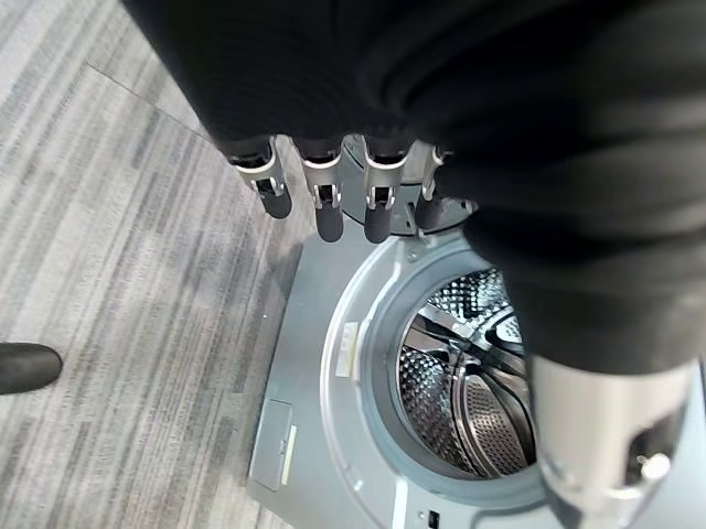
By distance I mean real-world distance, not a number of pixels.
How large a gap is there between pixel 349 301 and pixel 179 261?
31.3cm

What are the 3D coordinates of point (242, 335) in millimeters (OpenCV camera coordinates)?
(-239, 103, 691)

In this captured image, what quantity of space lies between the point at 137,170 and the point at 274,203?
1.849 ft

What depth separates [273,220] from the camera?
2.523 ft

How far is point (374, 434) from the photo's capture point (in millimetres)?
477

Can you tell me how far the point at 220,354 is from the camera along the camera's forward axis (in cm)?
65.5

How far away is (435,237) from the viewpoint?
0.52 m

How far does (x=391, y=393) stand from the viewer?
0.52 m

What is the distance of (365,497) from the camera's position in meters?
0.45

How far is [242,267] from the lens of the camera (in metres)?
0.70

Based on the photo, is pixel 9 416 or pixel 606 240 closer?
pixel 606 240

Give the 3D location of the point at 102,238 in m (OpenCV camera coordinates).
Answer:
(-0.406, -0.072, 0.540)

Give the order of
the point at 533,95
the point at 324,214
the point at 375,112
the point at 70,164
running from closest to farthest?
the point at 533,95, the point at 375,112, the point at 324,214, the point at 70,164

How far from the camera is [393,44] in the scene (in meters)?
0.05

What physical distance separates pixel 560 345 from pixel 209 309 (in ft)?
2.18

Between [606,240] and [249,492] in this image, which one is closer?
[606,240]

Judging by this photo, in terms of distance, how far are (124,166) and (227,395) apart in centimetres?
43.8

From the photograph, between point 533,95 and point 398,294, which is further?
point 398,294

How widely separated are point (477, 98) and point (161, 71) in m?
0.77

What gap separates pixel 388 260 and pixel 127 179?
17.91 inches

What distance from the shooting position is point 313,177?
0.474ft

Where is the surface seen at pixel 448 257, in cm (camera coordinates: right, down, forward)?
(13.0, -4.0, 51.5)

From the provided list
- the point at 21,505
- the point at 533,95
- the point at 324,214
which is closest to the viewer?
the point at 533,95
